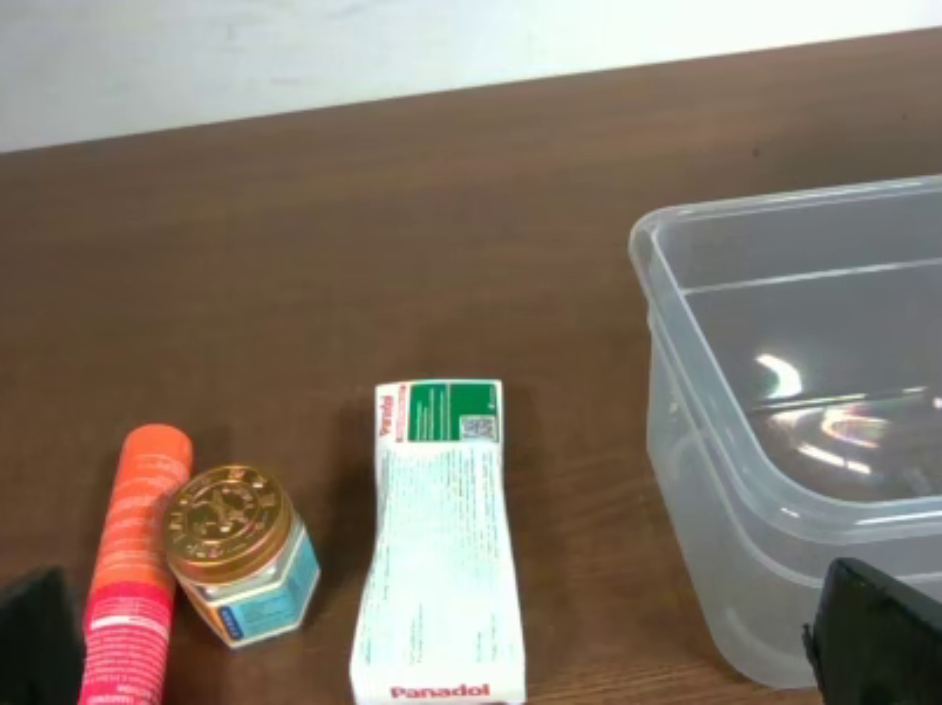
Looking at the gripper, is the container at (242, 556) off to its left or its right? Answer in a sentence.
Answer:
The side of the gripper that the container at (242, 556) is on is the left.
Along the approach direction, how far is the container at (242, 556) past the fingertips? Answer in a sentence.
Answer:
Ignoring sideways offset, the container at (242, 556) is ahead of the fingertips along the gripper's axis by 4.2 inches.
